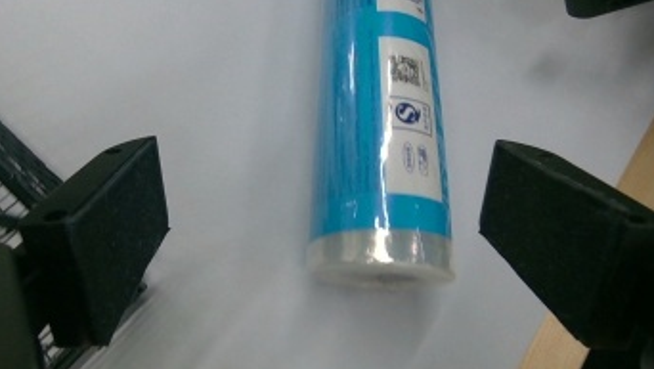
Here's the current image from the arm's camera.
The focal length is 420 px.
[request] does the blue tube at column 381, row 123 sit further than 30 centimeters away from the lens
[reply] nope
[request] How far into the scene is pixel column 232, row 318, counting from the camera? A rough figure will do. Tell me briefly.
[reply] Around 19 centimeters.
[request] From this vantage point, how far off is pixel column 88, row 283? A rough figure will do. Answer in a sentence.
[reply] I'd estimate 7 centimeters.
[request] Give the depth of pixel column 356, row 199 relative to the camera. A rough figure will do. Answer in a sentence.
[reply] Pixel column 356, row 199 sits about 16 centimeters away.
